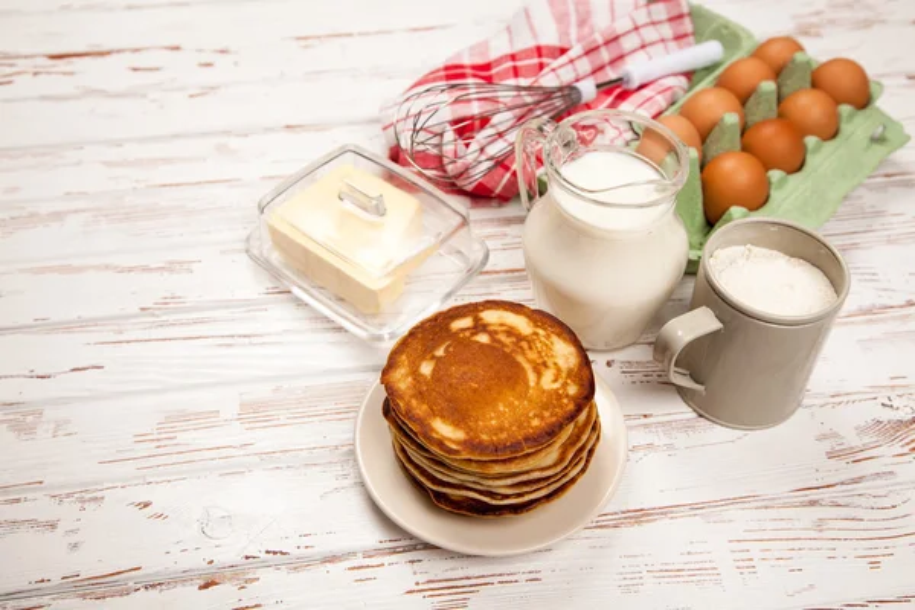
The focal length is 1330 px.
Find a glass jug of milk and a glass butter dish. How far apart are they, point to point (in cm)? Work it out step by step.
Glass jug of milk: pixel (601, 220), depth ≈ 79.6 cm
Glass butter dish: pixel (366, 243), depth ≈ 87.7 cm
Difference in the image plane ≈ 14.7 cm
Depth difference = 87.7 − 79.6 = 8.1 cm
Straight-line distance = √(difference in the image plane² + depth difference²) = √(14.7² + 8.1²) = 16.8 cm
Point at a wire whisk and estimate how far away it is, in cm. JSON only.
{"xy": [500, 110], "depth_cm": 95.4}
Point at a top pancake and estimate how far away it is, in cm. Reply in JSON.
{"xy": [488, 380], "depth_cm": 73.7}
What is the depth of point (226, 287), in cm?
91.1
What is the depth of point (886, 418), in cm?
83.2
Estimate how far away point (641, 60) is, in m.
1.041
